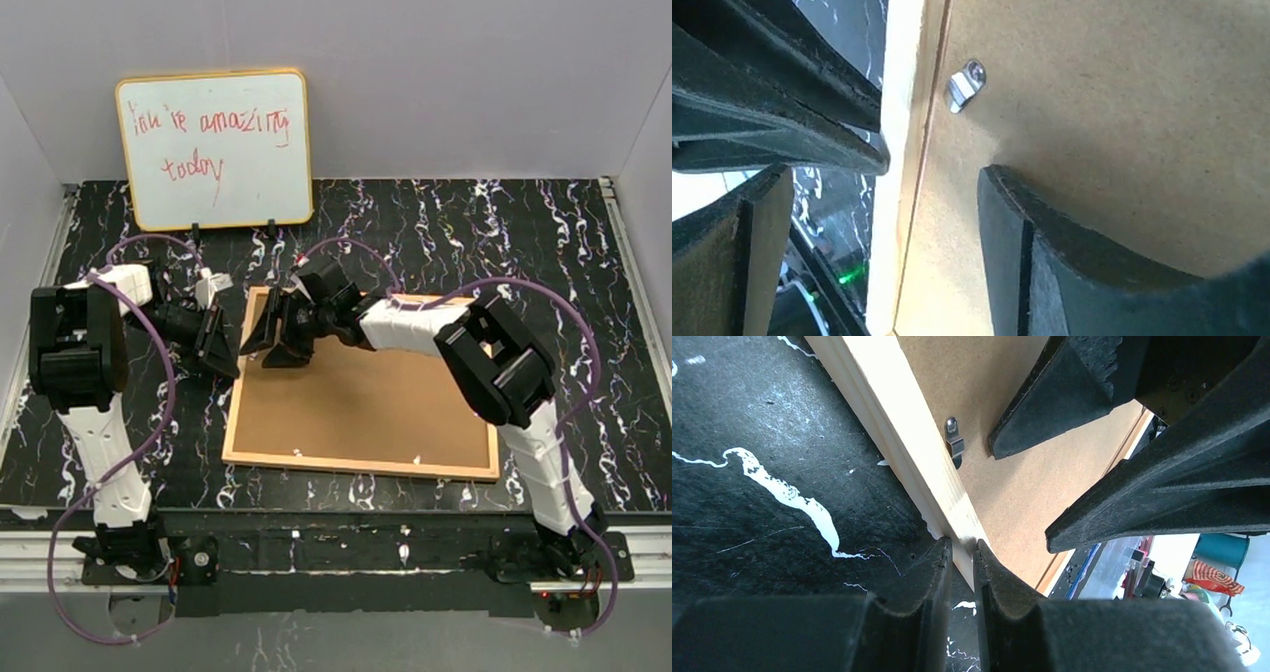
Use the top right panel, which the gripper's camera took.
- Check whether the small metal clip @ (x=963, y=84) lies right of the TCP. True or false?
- True
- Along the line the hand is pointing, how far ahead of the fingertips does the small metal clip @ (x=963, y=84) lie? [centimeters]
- 1.7 cm
